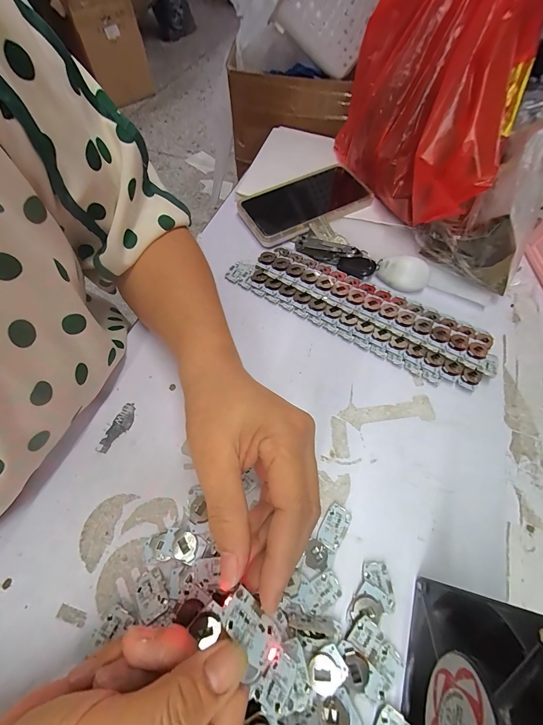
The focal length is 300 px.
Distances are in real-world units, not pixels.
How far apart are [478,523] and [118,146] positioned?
1.314 feet

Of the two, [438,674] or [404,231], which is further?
[404,231]

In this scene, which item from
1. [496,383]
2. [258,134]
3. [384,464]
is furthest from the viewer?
[258,134]

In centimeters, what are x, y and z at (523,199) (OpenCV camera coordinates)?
(25.0, -16.1, 29.8)

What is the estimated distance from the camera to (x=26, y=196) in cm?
17.2

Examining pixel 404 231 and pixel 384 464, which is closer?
pixel 384 464

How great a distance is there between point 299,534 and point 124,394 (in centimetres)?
20.7

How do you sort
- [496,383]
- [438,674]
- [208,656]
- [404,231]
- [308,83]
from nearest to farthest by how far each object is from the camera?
[208,656] → [438,674] → [496,383] → [404,231] → [308,83]

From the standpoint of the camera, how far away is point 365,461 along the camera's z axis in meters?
0.255

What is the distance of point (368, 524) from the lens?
0.765 ft

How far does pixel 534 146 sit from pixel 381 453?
311 millimetres

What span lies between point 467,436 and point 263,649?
0.229 m

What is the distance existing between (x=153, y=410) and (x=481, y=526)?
0.933ft

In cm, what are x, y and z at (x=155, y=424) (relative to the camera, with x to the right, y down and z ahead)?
(-10.2, 5.4, 26.5)

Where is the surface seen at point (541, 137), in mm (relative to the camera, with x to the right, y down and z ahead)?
(243, -203, 271)

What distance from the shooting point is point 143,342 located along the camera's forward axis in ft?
0.992

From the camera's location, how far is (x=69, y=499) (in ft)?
0.765

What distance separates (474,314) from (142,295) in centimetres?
34.2

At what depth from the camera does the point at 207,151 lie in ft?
6.075

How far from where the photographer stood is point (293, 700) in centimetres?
17.2

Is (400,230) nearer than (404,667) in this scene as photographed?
No

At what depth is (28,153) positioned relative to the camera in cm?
17.0

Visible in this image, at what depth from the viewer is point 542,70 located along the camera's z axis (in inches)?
12.92
